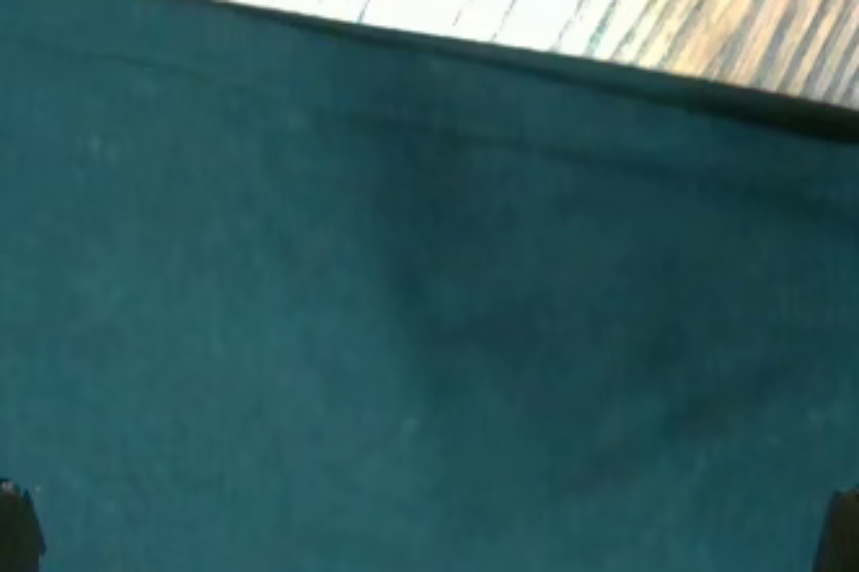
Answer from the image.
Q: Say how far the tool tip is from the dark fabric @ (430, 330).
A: 11.3cm
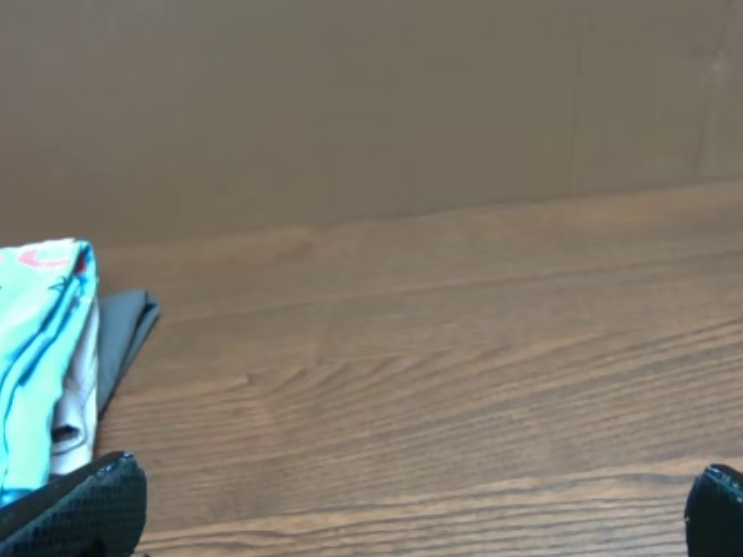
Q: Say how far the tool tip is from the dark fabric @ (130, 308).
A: 41.0cm
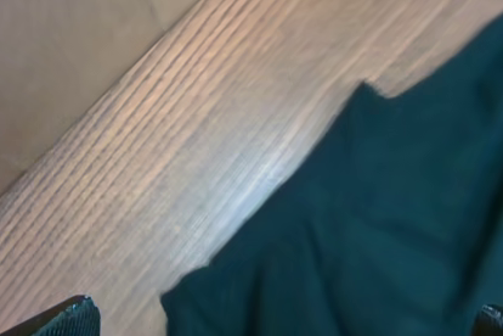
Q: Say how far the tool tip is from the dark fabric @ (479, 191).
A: 21.6cm
